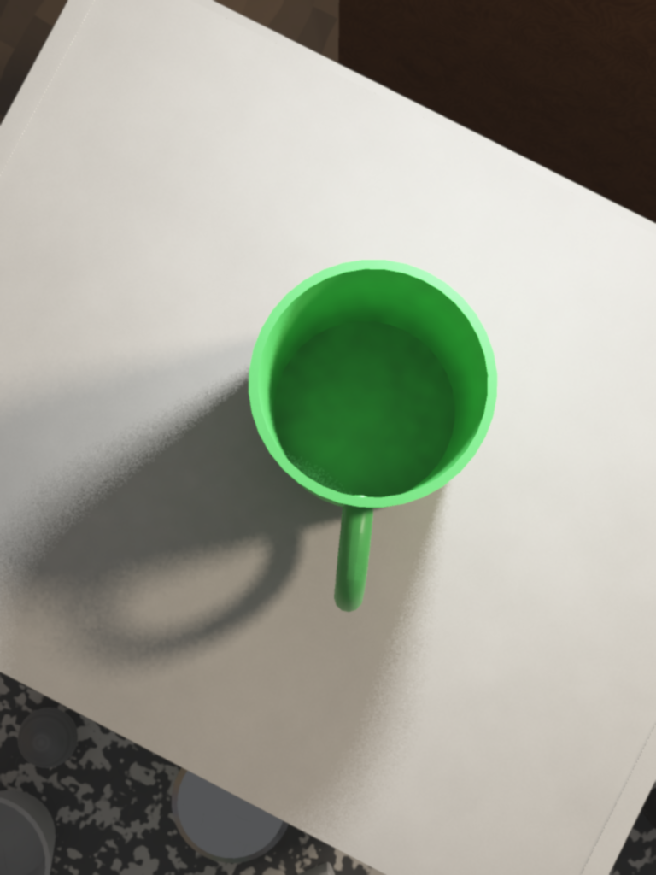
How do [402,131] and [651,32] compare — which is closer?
[402,131]

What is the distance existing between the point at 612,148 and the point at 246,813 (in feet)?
2.296

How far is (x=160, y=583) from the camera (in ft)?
1.673

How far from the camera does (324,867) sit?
860 millimetres

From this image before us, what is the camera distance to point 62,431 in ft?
1.686

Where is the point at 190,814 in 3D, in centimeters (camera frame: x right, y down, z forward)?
(-8.3, 22.8, 76.9)

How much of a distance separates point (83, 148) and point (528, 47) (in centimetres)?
62.3

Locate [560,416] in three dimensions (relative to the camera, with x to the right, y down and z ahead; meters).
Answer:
(0.094, -0.008, 0.514)

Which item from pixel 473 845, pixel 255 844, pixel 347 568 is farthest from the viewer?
pixel 255 844

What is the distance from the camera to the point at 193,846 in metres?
0.770

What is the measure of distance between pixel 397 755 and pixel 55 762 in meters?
0.412

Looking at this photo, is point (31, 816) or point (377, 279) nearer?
point (377, 279)

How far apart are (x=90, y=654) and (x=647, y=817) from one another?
1.633 feet

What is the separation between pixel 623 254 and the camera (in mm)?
518

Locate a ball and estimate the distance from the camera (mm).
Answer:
(47,737), 842 mm

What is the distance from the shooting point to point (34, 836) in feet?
2.863

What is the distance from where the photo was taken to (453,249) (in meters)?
0.518

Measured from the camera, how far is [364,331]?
512 mm
